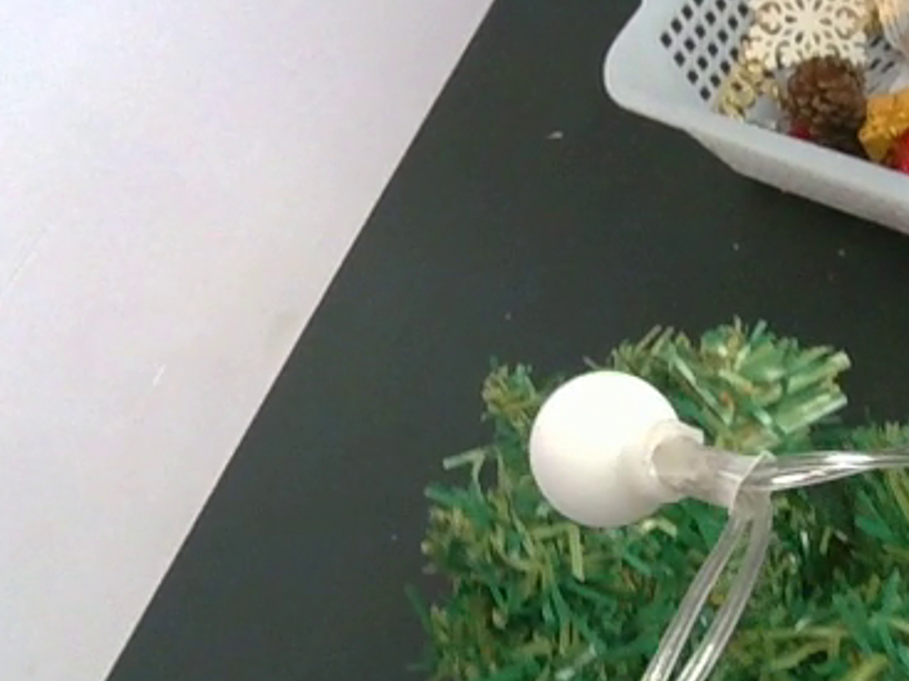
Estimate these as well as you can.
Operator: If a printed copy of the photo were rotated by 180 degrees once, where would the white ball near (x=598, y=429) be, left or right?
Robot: left
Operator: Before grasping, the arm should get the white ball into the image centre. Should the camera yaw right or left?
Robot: right
